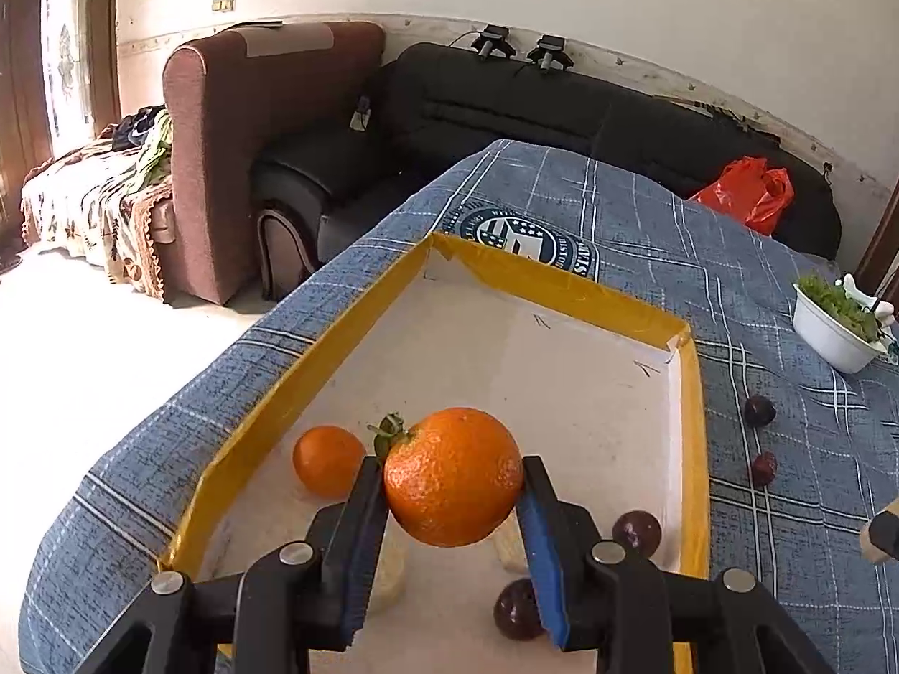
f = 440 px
Input: If the arm reached for the image centre instead of the yellow-rimmed tray at (589, 373), which way would it be off from the yellow-rimmed tray at (589, 373), right or left?
A) left
B) right
Output: A
Input: Dragging the yellow-rimmed tray at (589, 373) to the right in the image: away from the centre or toward the centre?
A) away from the centre
B) toward the centre
Output: A
